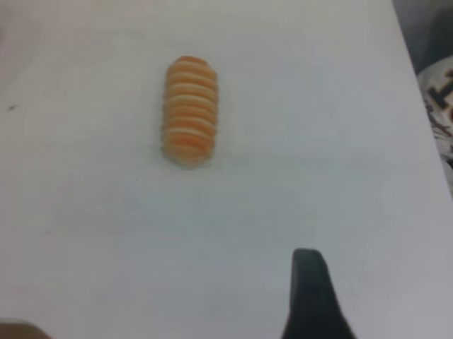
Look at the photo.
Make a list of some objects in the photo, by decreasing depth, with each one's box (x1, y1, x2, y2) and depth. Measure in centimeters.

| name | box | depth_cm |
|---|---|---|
| white printed fabric | [418, 56, 453, 196] | 60.7 |
| orange striped bread roll | [162, 56, 218, 166] | 47.6 |

